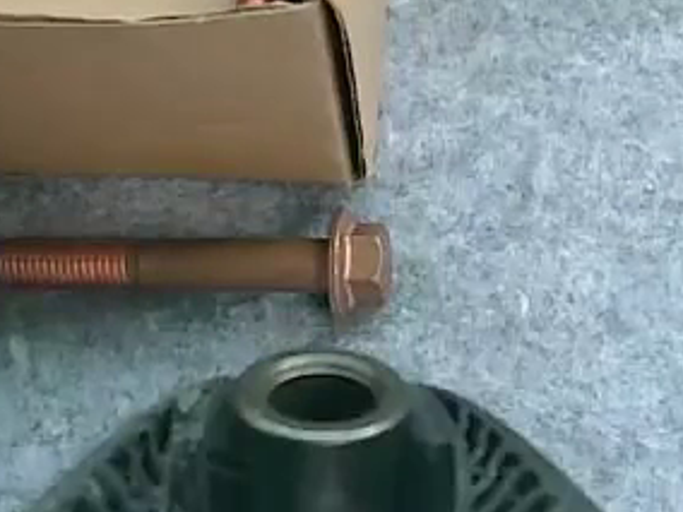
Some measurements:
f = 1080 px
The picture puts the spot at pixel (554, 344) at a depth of 7.8 inches.
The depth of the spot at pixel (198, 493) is 4.5 inches.
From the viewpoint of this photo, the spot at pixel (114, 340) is 8.4 inches away.
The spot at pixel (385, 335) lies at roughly 8.0 inches from the camera.
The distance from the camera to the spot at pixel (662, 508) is 7.3 inches.
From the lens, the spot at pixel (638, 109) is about 8.4 inches away.
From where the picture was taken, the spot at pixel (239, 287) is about 8.0 inches away.
